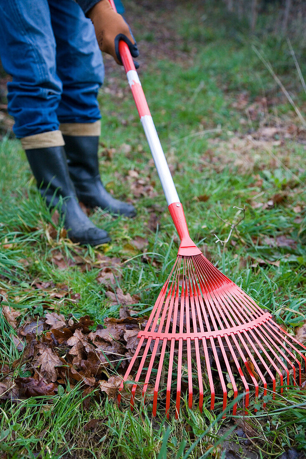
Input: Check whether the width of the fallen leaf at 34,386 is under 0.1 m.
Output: Yes
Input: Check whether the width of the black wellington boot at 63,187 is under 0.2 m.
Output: Yes
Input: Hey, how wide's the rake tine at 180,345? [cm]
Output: The true width of the rake tine at 180,345 is 0.6 cm.
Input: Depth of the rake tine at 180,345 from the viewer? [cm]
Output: From where the picture was taken, the rake tine at 180,345 is about 91.1 cm away.
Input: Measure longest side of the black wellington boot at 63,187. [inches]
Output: End to end, the black wellington boot at 63,187 spans about 14.6 in.
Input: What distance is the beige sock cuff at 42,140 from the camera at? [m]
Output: The distance from the camera to the beige sock cuff at 42,140 is 1.303 m.
